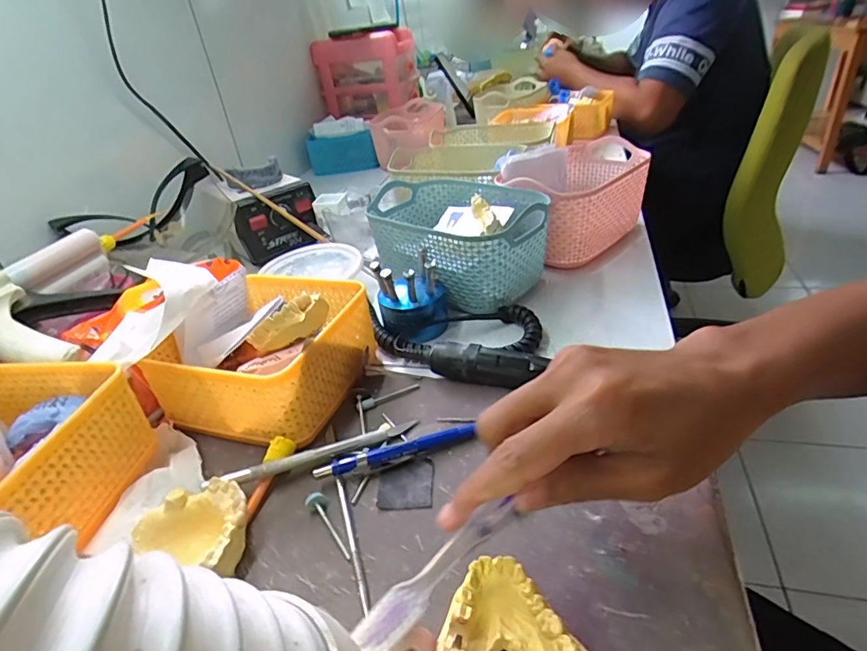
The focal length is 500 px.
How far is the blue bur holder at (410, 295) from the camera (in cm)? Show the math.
Endpoints: (390, 269), (417, 342)
Real span ≈ 6.8 cm
Apparent span = √((417 - 390)² + (342 - 269)²) = 78 px
Distance from the camera = focal length × real span / apparent span = 500 × 6.8 / 78 = 43.6 cm
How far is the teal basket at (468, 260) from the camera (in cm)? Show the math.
Endpoints: (369, 227), (548, 227)
Real span ≈ 17.7 cm
Apparent span = 548 - 369 = 179 px
Distance from the camera = focal length × real span / apparent span = 500 × 17.7 / 179 = 49.4 cm
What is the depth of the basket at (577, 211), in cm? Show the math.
Endpoints: (495, 181), (646, 181)
Real span ≈ 16.8 cm
Apparent span = 646 - 495 = 151 px
Distance from the camera = focal length × real span / apparent span = 500 × 16.8 / 151 = 55.6 cm
